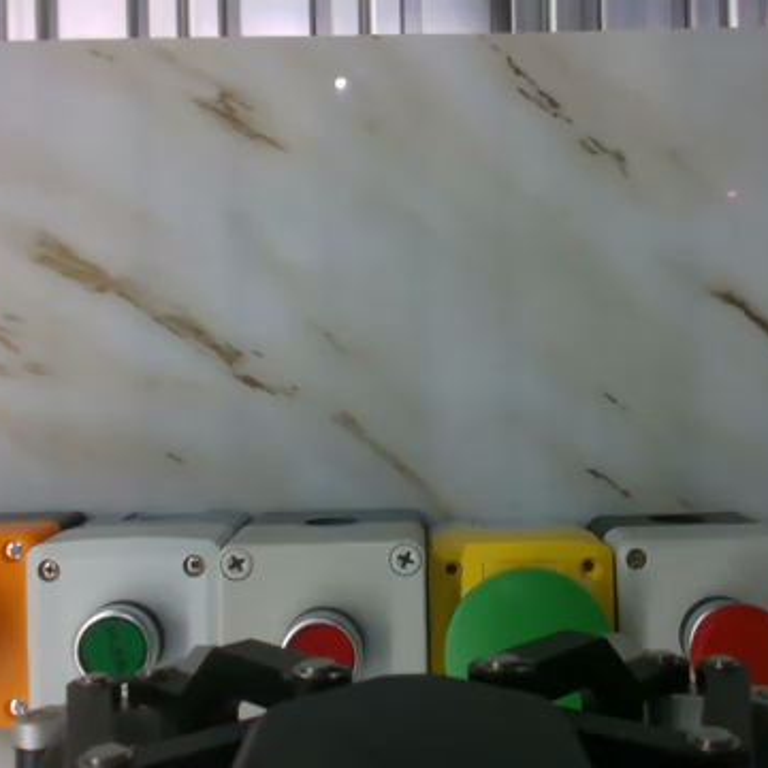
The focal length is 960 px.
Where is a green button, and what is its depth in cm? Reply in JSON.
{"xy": [528, 604], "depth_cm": 33.9}
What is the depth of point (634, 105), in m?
0.43
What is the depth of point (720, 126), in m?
0.43
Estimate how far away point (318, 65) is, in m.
0.42
